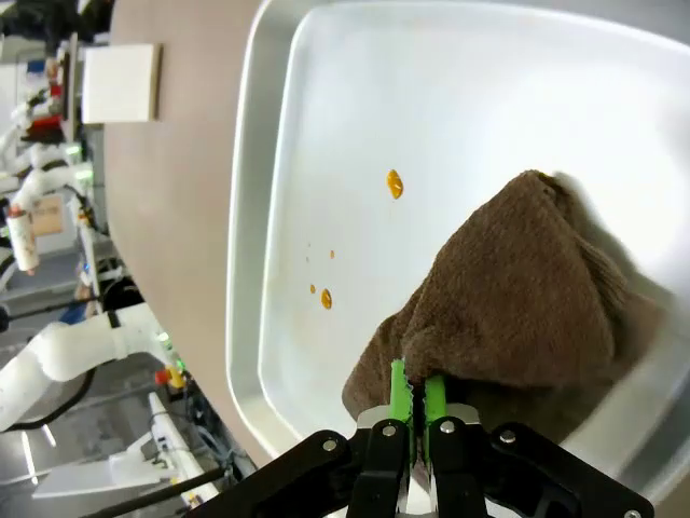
- Depth difference? the surface at (157, 198) vs. the surface at (649, 312).
- 38.2cm
- depth from camera for the surface at (64, 289)
- 408.4cm
- Distance from the surface at (157, 198) to the surface at (451, 430)?
- 50.0cm
- Is the surface at (451, 430) farther from the camera than the surface at (199, 107)?
- No
- Is the gap between the camera and the surface at (287, 471) smaller than 4cm?
- No
